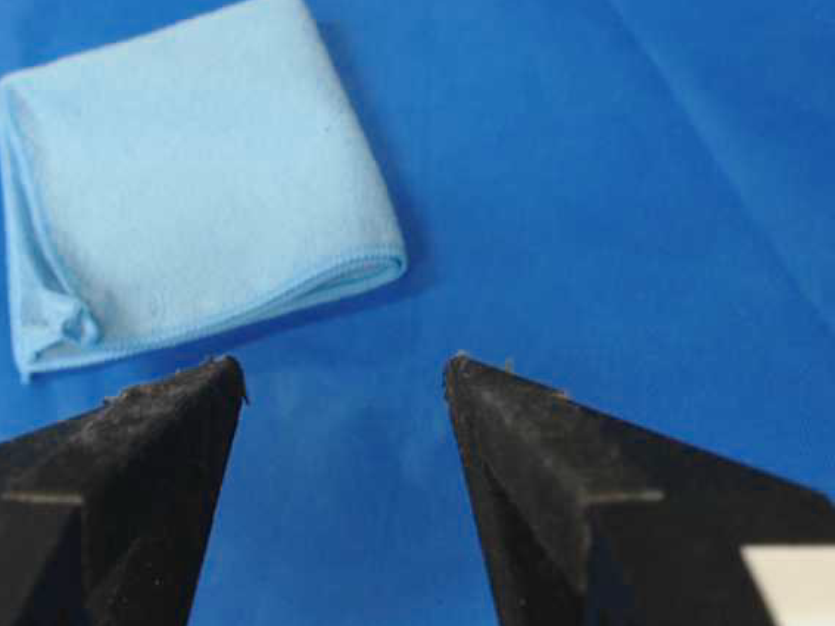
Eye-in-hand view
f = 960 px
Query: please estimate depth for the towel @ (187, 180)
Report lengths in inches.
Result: 14.5 inches.
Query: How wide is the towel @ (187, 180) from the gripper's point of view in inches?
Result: 5.5 inches.
